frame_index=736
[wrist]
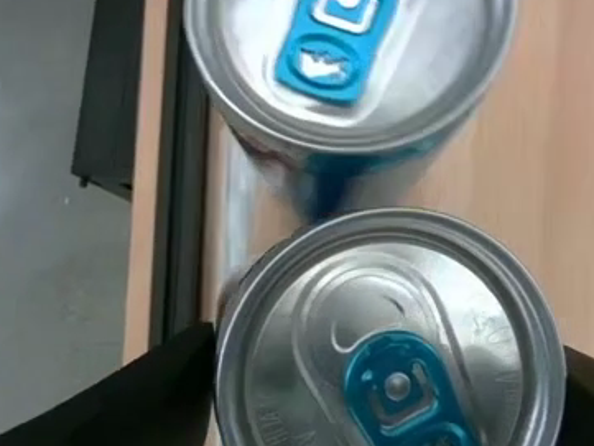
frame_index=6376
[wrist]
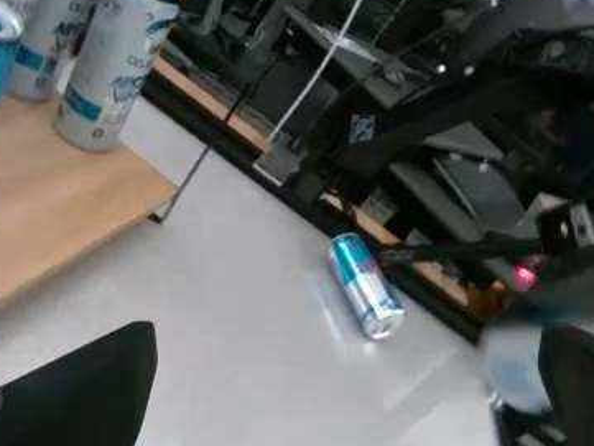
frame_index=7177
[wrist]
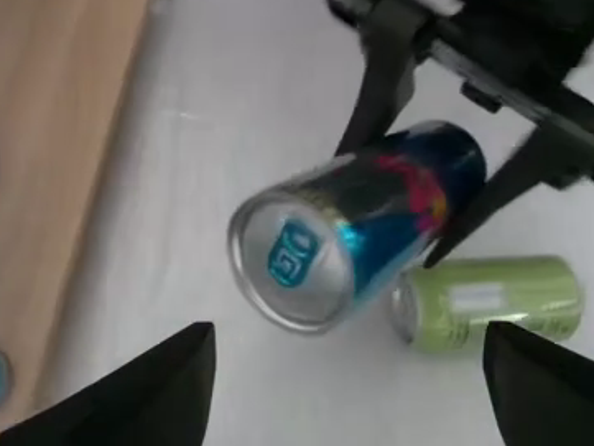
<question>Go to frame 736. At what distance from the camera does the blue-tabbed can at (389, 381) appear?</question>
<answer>~8.1 cm</answer>
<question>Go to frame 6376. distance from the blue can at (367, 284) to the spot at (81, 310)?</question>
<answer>~34.4 cm</answer>
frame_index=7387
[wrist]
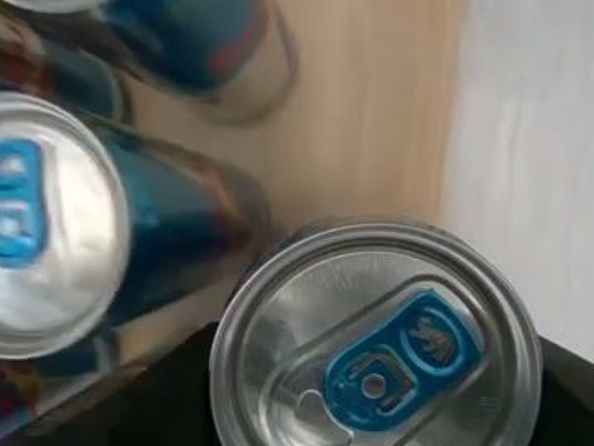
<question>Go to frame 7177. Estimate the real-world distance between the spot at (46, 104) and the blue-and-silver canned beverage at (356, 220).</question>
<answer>~29.3 cm</answer>
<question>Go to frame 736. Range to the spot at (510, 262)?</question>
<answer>~8.1 cm</answer>
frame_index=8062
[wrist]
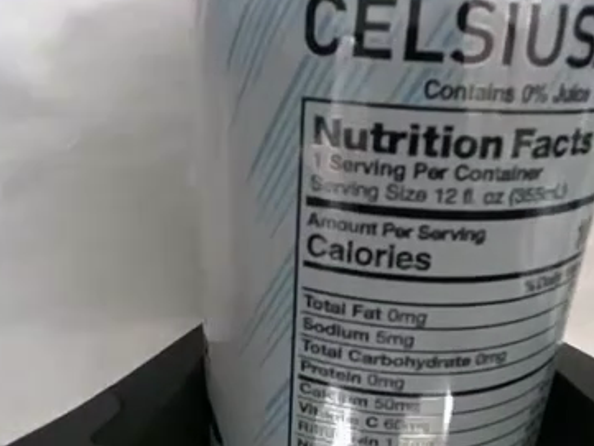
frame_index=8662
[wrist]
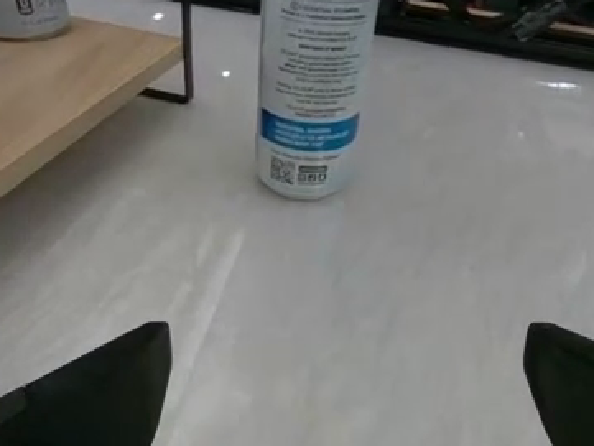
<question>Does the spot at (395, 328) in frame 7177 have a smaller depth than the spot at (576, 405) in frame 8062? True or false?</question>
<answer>false</answer>
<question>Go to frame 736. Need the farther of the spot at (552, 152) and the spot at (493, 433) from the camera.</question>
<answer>the spot at (552, 152)</answer>
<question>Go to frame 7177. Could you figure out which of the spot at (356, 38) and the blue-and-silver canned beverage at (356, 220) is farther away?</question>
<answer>the spot at (356, 38)</answer>
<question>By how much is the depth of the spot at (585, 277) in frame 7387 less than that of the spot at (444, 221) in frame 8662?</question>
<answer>5.1 cm</answer>
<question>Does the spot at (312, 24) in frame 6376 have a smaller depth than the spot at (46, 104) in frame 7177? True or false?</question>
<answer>false</answer>
